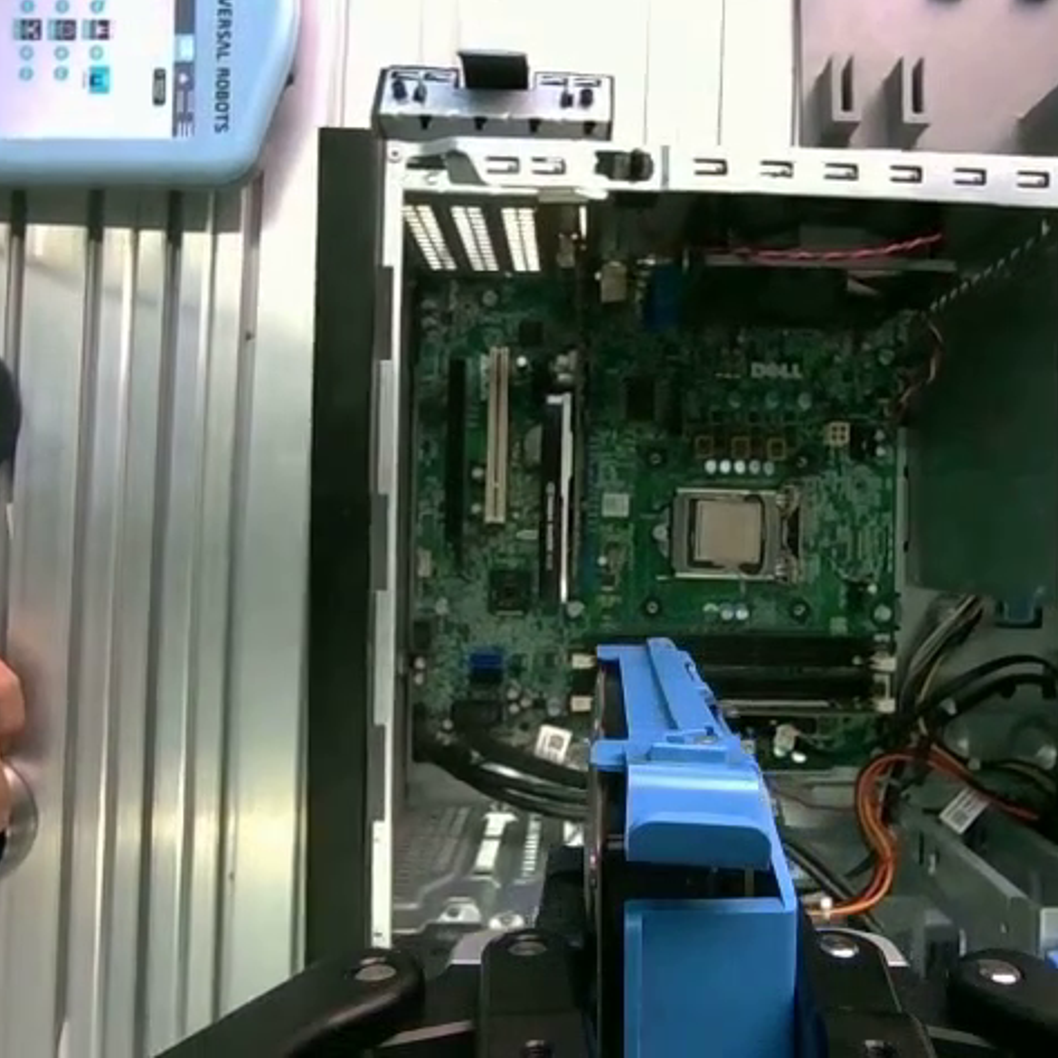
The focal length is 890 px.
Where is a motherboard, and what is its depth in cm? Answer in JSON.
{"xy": [631, 475], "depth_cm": 44.5}
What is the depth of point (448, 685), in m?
0.44
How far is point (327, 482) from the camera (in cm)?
28.4
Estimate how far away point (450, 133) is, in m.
0.33
